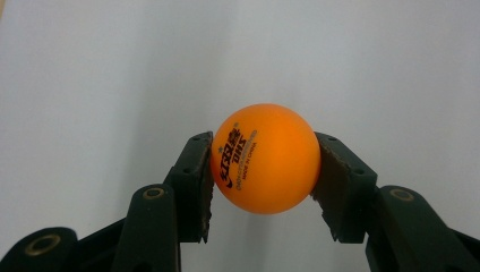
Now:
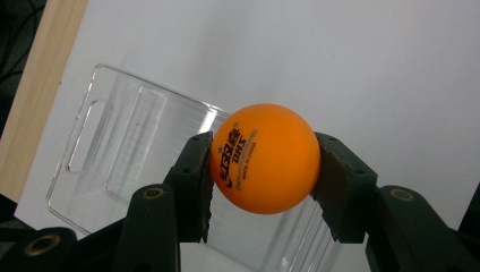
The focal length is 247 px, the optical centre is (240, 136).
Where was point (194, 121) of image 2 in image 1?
out of view
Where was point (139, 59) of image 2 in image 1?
out of view
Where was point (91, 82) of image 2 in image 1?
out of view
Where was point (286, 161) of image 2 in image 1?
moved
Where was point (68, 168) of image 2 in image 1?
out of view
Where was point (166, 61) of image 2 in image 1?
out of view
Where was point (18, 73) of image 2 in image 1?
out of view
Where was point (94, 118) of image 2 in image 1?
out of view
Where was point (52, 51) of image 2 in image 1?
out of view
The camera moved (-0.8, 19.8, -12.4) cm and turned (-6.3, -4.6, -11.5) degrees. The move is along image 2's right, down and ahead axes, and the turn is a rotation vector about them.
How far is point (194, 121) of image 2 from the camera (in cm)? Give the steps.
In image 1: out of view, so can't triangulate
Estimated depth ≈ 30.2 cm
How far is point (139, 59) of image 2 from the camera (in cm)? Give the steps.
In image 1: out of view, so can't triangulate
Estimated depth ≈ 32.7 cm
